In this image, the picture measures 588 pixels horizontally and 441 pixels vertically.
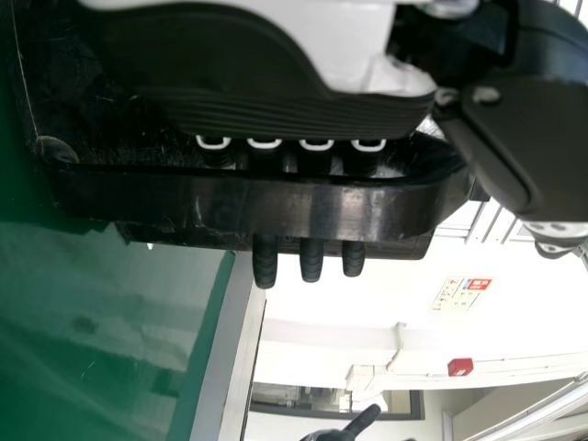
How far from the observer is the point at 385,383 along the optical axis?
1323mm

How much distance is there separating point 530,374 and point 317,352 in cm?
110.6

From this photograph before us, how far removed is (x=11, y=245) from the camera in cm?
16.4

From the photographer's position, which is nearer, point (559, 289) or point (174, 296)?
point (174, 296)

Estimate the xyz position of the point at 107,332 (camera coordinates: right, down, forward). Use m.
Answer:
(-0.174, 0.108, 0.275)

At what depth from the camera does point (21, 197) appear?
0.564 feet

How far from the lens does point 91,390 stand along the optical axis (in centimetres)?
24.4

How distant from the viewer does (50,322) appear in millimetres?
199

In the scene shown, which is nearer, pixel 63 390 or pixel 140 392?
pixel 63 390

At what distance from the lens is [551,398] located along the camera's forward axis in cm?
162.8

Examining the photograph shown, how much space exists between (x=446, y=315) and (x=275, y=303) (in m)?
0.580

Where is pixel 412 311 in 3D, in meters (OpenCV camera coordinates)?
(0.360, 0.332, 1.103)

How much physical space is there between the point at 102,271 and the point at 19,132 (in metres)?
0.143

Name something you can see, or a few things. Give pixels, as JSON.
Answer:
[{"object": "black bow-shaped door handle", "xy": [321, 209]}]

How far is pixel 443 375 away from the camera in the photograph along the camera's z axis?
1290mm

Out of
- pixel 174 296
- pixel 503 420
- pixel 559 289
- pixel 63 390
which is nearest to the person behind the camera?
pixel 63 390

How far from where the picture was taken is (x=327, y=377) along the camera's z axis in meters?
1.357

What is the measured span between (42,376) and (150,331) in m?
0.182
